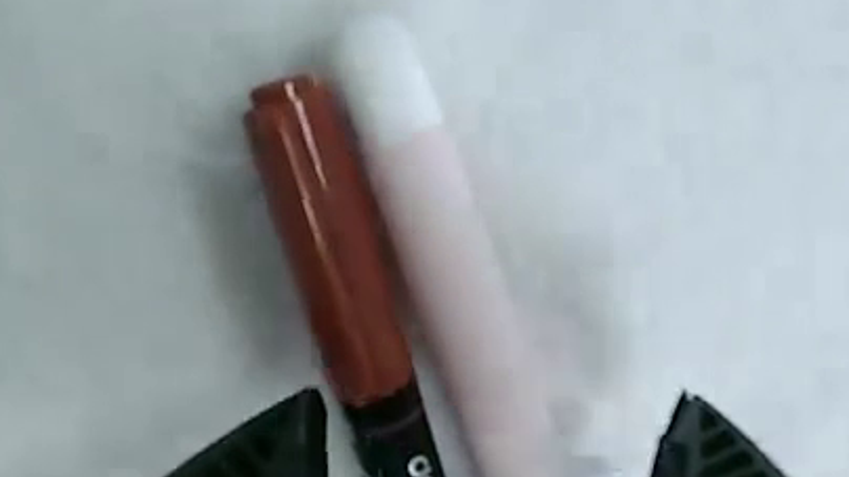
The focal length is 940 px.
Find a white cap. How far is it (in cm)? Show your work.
Location: (375, 59)
Opposite edges: (358, 19), (405, 138)
Apparent size = sqrt((405 - 358)**2 + (138 - 19)**2) = 128 px
Physical size ~ 1.8 cm
Depth = focal length * physical size / apparent size = 940 * 1.8 / 128 = 13.2 cm
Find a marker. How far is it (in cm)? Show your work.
Location: (436, 232)
Opposite edges: (461, 423), (545, 391)
Apparent size = sqrt((545 - 461)**2 + (423 - 391)**2) = 90 px
Physical size ~ 1.4 cm
Depth = focal length * physical size / apparent size = 940 * 1.4 / 90 = 14.6 cm
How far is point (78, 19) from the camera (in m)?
0.130
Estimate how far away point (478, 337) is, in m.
0.143
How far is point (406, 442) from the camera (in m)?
0.142
